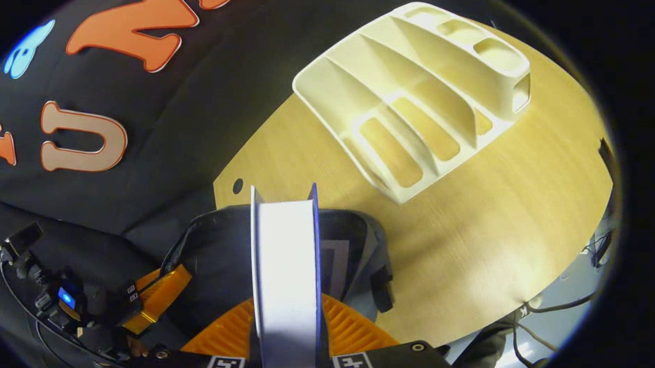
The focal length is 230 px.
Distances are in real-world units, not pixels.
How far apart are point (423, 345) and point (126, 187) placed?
2.991 feet

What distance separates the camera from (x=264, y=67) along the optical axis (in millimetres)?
506

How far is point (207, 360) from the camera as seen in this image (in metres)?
0.048

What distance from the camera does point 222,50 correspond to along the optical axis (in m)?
0.399

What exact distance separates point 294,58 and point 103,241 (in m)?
1.066

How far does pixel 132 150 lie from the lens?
478mm

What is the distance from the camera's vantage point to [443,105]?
360 millimetres

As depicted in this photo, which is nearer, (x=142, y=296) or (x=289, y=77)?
(x=142, y=296)

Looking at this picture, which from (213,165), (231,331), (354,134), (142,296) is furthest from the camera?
(213,165)

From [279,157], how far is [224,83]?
276 mm

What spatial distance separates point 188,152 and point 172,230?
0.464 metres

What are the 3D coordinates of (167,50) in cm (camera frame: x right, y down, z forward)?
(-31.8, -35.4, 31.6)

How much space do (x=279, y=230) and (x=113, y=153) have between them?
69.5 cm

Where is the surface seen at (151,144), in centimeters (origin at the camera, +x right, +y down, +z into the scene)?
(-50.3, -15.3, 50.6)

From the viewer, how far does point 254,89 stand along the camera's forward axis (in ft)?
1.821

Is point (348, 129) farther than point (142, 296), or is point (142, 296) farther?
point (348, 129)

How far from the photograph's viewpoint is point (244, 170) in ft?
2.273

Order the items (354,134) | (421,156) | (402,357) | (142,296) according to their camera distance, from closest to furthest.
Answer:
(402,357) → (142,296) → (421,156) → (354,134)

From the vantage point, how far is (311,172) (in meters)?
0.512

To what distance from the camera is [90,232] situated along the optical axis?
526 millimetres

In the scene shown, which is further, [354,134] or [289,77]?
[289,77]

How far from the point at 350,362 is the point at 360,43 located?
1.399 ft

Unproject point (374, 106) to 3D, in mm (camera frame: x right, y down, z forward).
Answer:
(102, -181, 438)
